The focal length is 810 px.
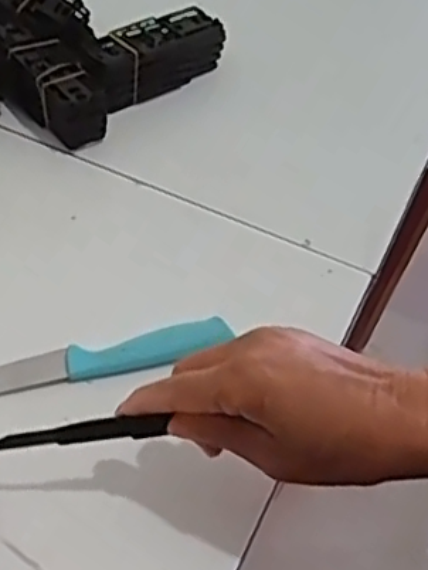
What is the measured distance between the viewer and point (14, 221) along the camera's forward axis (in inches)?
22.13

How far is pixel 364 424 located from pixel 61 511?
0.546 ft

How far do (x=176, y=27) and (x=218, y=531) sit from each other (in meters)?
0.426

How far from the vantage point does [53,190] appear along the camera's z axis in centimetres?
58.1

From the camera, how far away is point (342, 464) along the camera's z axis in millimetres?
362

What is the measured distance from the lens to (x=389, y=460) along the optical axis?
35.8 centimetres

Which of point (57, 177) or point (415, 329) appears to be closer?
point (57, 177)

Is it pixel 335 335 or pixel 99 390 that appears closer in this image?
pixel 99 390

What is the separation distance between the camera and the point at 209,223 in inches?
22.82

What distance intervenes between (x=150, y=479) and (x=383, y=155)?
107.1 cm

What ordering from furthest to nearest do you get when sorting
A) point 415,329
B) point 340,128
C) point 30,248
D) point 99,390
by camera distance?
point 415,329, point 340,128, point 30,248, point 99,390

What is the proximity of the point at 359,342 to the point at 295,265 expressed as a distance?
0.958 metres

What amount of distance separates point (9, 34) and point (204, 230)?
227 mm

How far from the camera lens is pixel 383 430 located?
35.4 cm

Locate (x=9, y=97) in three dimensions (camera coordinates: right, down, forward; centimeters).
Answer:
(-16.4, -15.0, 63.2)

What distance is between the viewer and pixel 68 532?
1.344 ft

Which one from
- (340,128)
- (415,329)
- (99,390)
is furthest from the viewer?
(415,329)

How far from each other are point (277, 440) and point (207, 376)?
41 mm

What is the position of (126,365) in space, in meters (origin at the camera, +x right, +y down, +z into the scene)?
(-0.051, 0.047, 0.472)

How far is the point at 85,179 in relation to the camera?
0.592 m

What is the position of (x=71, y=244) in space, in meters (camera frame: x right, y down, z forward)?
(-0.099, -0.028, 0.556)

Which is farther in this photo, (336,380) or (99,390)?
(99,390)

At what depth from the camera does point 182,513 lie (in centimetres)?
42.6
